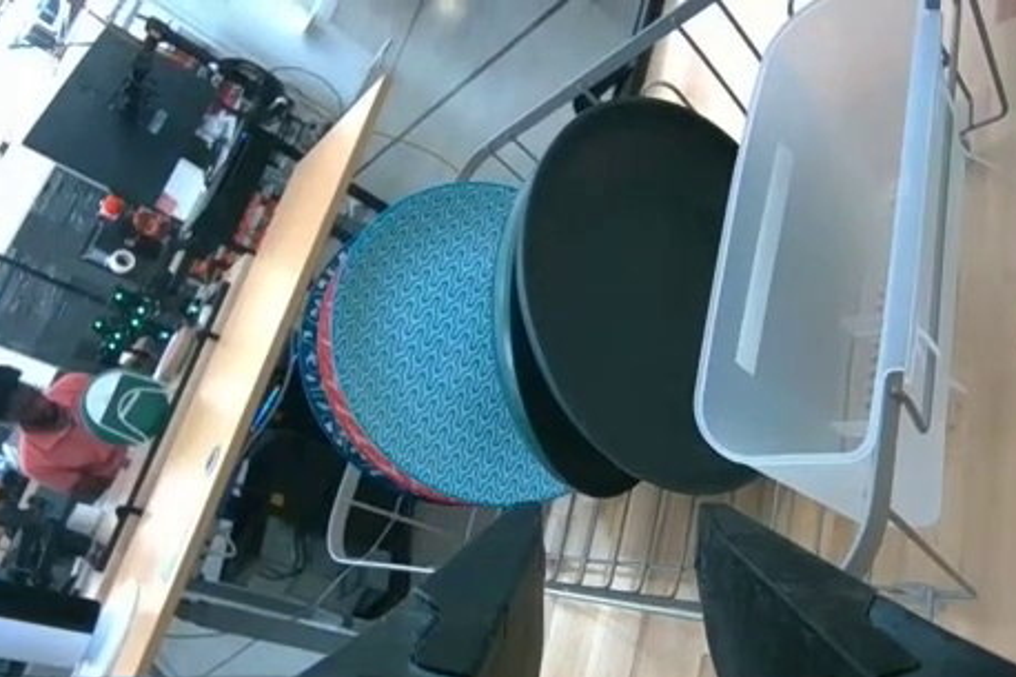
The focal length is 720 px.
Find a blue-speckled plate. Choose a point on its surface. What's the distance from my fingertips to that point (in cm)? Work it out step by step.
Where the fingertips would meet: pixel (623, 532), depth ≈ 11.0 cm
Blue-speckled plate: pixel (413, 329), depth ≈ 44.8 cm
Forward = object depth - fingertip depth = 44.8 - 11.0 = 33.8 cm
Right of the fingertips ≈ -9.9 cm
Down from the fingertips ≈ -6.7 cm
Distance = √(forward² + right² + down²) = √(33.8² + (-9.9)² + (-6.7)²) = 35.9 cm
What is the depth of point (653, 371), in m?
0.327
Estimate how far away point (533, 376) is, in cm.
32.2
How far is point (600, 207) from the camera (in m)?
0.326
